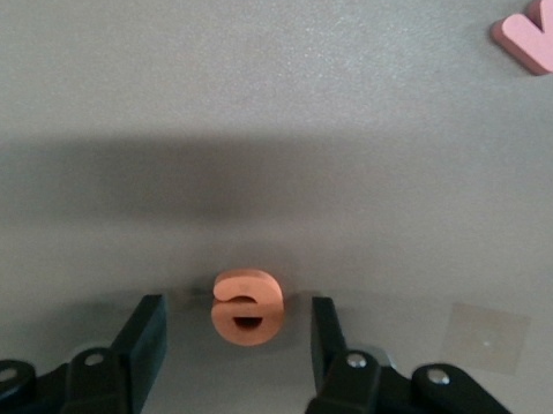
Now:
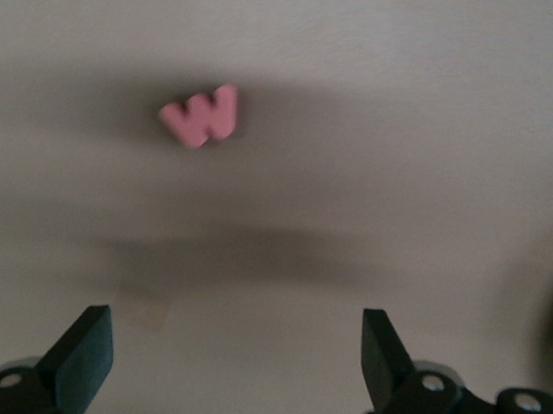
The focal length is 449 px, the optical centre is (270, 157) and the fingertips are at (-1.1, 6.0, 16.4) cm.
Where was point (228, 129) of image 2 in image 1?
out of view
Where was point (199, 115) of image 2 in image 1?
out of view
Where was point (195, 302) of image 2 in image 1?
out of view
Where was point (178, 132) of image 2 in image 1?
[527, 51]
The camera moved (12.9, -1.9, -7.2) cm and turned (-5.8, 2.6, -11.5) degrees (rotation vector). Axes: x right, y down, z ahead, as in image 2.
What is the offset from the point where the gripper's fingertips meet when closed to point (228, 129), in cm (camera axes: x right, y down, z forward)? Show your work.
Same point in image 1: out of view, so can't triangulate
Depth by eye ≈ 21.8 cm
Right of the camera = (x - centre x) × depth / focal length = (228 - 270) × 21.8 / 449 = -2.0 cm
Down from the camera = (y - centre y) × depth / focal length = (129 - 157) × 21.8 / 449 = -1.4 cm
Offset = (right, down, depth) - fingertips = (-2.0, -1.4, 21.8) - (-1.1, 6.0, 16.4) = (-0.9, -7.4, 5.4) cm
Would closing now pinch that exact spot? no
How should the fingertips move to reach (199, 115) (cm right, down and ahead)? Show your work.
Same point in image 1: out of view, so can't triangulate
Depth by eye ≈ 21.6 cm
Right of the camera = (x - centre x) × depth / focal length = (199 - 270) × 21.6 / 449 = -3.4 cm
Down from the camera = (y - centre y) × depth / focal length = (115 - 157) × 21.6 / 449 = -2.0 cm
Offset = (right, down, depth) - fingertips = (-3.4, -2.0, 21.6) - (-1.1, 6.0, 16.4) = (-2.3, -8.0, 5.2) cm
Would closing now pinch that exact spot? no
